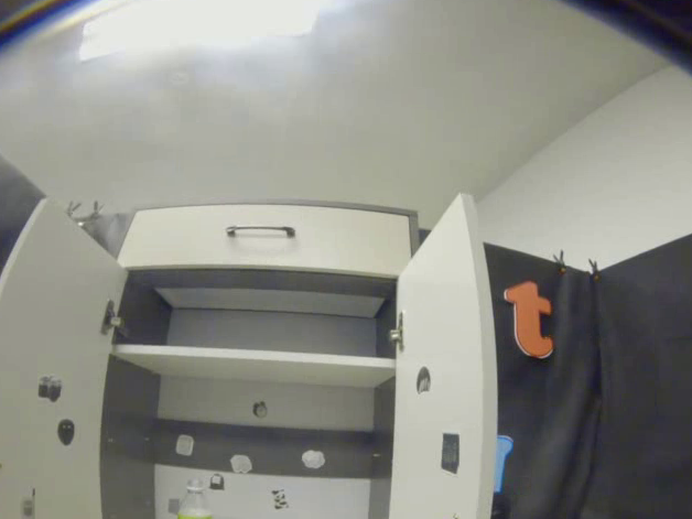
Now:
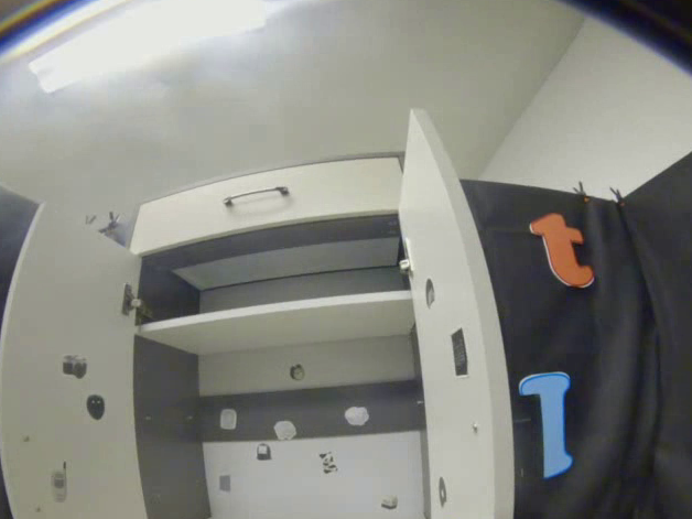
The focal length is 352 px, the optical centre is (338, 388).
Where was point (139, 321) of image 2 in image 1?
[115, 340]
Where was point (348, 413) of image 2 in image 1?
[305, 456]
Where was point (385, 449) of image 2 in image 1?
[335, 492]
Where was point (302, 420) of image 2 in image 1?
[259, 456]
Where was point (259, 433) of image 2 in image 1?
[214, 463]
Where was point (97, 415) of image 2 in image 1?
[66, 441]
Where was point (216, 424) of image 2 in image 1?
[171, 448]
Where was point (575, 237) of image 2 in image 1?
[544, 307]
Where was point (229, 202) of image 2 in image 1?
[232, 231]
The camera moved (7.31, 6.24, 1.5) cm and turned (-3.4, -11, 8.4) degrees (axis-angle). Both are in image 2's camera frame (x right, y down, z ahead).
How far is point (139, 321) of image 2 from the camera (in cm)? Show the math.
Match in image 1: (115, 340)
Lens distortion: too large to triangulate
Depth by eye ≈ 55.6 cm
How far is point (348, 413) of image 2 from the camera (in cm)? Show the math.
Match in image 1: (305, 456)
Lens distortion: too large to triangulate
Depth by eye ≈ 78.6 cm
